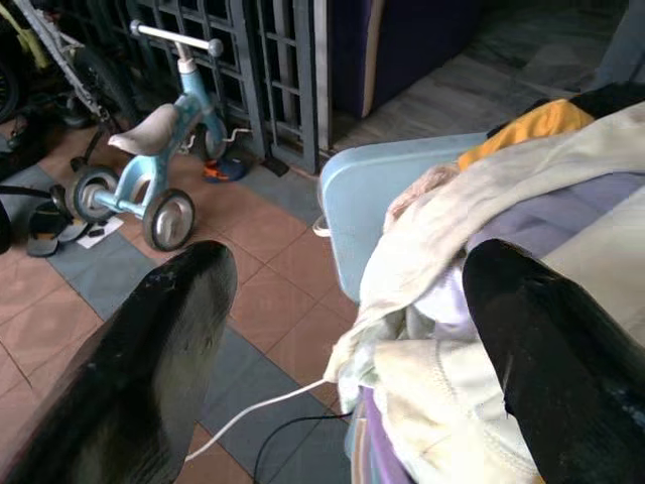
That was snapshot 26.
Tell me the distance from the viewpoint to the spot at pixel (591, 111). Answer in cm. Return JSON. {"answer_cm": 33.8}
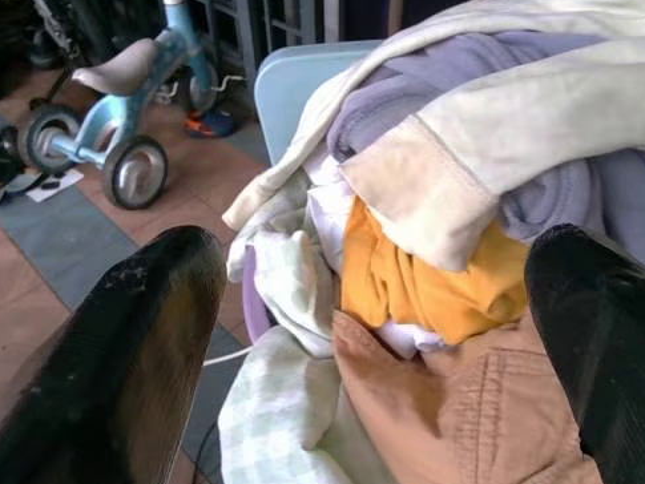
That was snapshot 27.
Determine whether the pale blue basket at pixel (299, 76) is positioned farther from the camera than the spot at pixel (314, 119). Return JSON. {"answer": true}
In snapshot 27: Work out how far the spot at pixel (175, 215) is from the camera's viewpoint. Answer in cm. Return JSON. {"answer_cm": 125.2}
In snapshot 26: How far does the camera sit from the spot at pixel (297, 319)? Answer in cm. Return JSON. {"answer_cm": 100.5}
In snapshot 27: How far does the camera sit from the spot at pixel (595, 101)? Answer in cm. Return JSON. {"answer_cm": 21.9}
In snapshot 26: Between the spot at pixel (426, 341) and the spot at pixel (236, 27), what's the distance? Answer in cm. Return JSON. {"answer_cm": 114.3}
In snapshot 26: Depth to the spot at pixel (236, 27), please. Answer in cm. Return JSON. {"answer_cm": 112.4}
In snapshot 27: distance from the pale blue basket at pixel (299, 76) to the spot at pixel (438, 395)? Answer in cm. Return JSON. {"answer_cm": 33.9}
